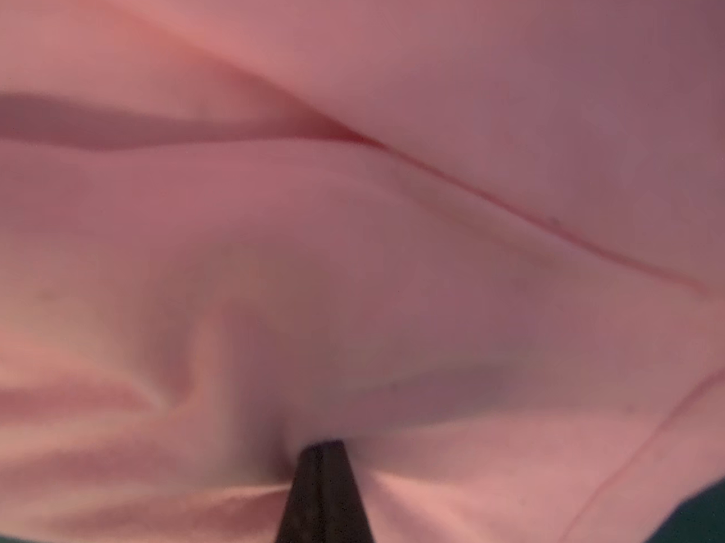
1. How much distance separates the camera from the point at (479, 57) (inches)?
Depth: 2.6 in.
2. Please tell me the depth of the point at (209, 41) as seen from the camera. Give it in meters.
I'd estimate 0.055 m.
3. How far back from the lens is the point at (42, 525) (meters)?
It's 0.086 m away.
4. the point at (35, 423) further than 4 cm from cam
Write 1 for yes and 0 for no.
1
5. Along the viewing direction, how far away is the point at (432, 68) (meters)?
Approximately 0.065 m.
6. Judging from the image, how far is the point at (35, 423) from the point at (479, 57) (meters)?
Estimated: 0.113 m.
